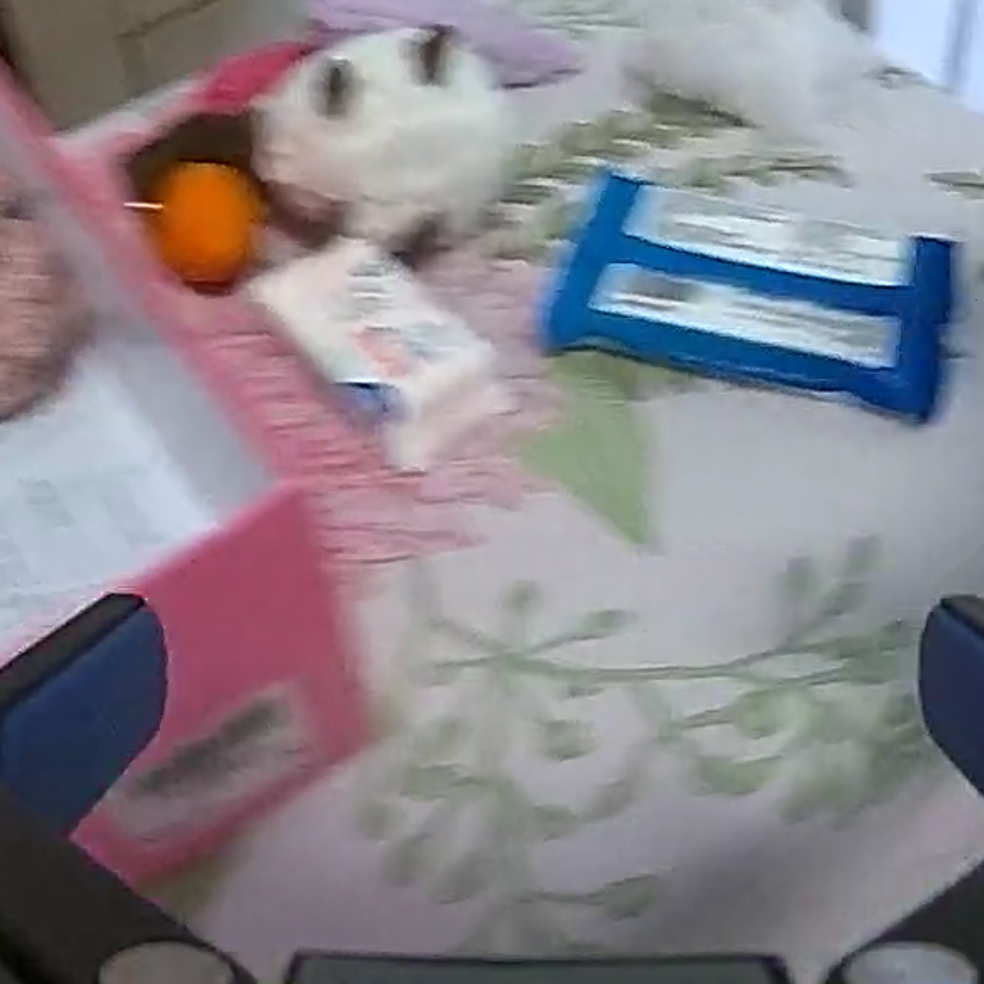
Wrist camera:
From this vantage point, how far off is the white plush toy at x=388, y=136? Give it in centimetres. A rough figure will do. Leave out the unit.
40
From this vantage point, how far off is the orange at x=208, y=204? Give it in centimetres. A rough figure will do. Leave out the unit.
42
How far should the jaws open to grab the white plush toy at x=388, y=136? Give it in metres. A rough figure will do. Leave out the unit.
0.09
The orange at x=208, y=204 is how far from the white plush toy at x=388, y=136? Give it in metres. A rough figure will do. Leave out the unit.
0.07
